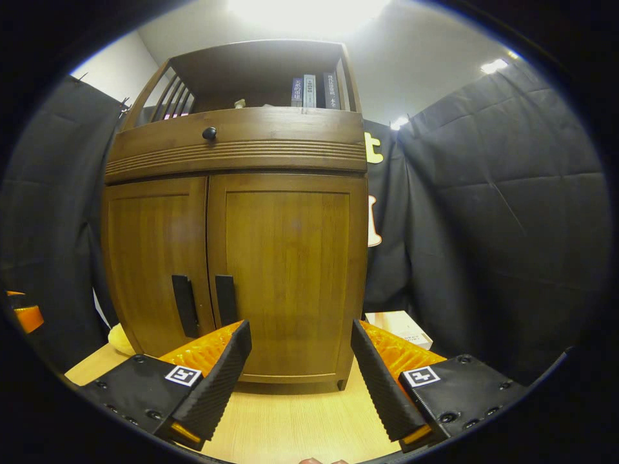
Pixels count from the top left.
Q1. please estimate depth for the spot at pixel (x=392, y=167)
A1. 1027 millimetres

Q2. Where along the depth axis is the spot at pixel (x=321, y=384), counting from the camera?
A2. 418 millimetres

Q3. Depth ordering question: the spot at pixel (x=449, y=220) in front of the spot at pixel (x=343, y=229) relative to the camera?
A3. no

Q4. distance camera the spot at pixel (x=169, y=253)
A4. 317 millimetres

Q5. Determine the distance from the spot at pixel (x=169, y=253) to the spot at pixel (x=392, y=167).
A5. 1103 millimetres

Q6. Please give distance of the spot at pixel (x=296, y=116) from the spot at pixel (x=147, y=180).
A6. 331 millimetres

